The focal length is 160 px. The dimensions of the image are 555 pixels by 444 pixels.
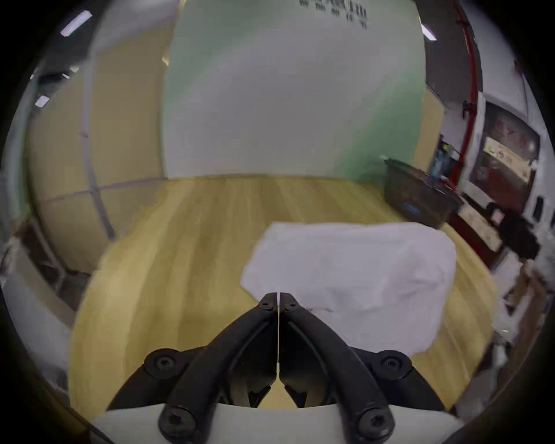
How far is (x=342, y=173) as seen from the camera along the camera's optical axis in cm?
63.6

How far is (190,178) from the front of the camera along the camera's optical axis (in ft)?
1.664

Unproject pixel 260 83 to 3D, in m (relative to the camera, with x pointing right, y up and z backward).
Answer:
(-0.053, 0.434, -0.390)

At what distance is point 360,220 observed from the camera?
0.396m

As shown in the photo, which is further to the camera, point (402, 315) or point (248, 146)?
point (248, 146)

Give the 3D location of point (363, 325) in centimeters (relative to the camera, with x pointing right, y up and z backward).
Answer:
(11.5, -13.9, -17.5)

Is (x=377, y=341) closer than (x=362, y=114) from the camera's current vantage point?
Yes

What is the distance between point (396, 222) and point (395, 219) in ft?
0.059

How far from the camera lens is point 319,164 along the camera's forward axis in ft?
1.951

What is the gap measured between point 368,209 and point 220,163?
505 mm

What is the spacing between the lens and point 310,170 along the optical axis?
60.3 centimetres

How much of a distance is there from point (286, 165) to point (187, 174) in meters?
0.360

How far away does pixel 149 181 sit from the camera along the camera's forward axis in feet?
1.607

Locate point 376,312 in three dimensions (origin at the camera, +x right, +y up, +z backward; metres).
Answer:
(0.144, -0.131, -0.191)

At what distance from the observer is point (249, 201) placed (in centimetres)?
41.4

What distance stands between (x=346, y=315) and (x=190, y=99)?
65.5cm

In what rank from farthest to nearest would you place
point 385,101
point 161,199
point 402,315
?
point 385,101, point 161,199, point 402,315

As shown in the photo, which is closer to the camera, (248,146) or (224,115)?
(224,115)

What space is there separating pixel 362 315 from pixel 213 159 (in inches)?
22.73

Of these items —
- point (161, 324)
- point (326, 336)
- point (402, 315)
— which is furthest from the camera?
point (402, 315)

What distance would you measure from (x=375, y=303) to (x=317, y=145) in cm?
53.2

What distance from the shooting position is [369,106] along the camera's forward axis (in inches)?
18.63

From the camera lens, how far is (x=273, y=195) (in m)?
0.452
